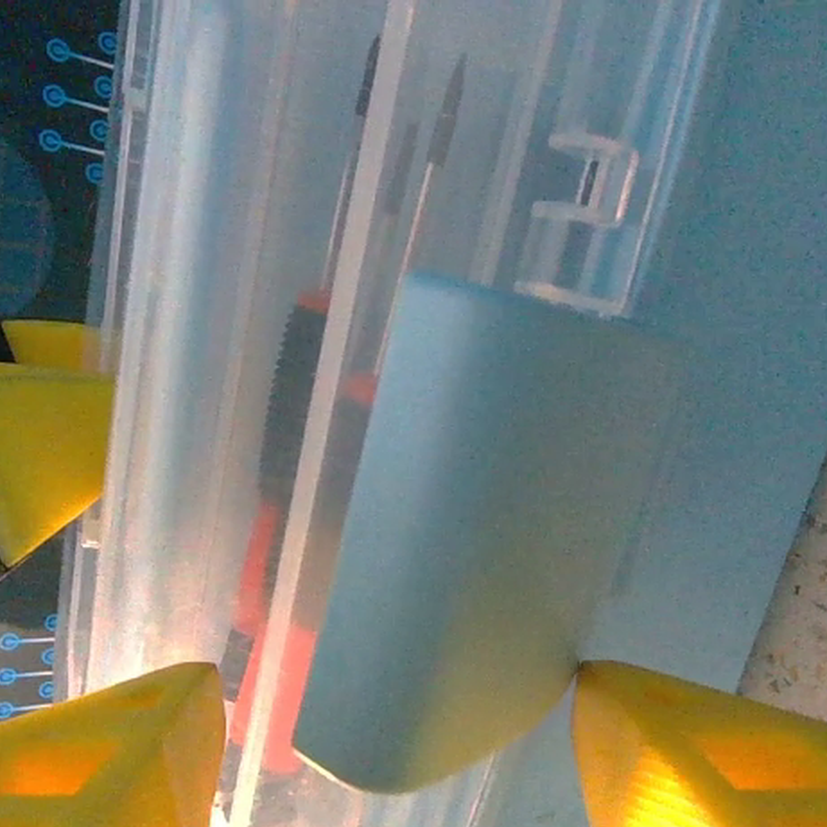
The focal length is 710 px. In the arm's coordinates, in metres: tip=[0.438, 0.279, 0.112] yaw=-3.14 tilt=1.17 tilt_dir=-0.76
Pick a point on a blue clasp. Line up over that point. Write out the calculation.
Blue clasp: pixel (474, 574)
Going straight down, the gripper lands at: (813, 662)
Gap right in the image ~ 0.022 m, ignoring height (the point only appears left of the landing spot because of the viewpoint)
Gap up in the image ~ 0.016 m
Image right, in the arm's axes = (cos(yaw), sin(yaw)) = (cos(-3.14), sin(-3.14)) = (-1.000, -0.002)
Image up, in the arm's axes = (-sin(yaw), cos(yaw)) = (0.002, -1.000)
Move = gap right * image right + gap up * image up = 0.022 * (-1.000, -0.002) + 0.016 * (0.002, -1.000) = (-0.022, -0.016) m
Goal = tip + move = (0.438, 0.279) + (-0.022, -0.016) = (0.416, 0.263) m
Distance to move = sqrt((-0.022)**2 + (-0.016)**2) = 0.027 m
Lined up before moving (within 0.02 m)? 0.027 >= 0.02, so no
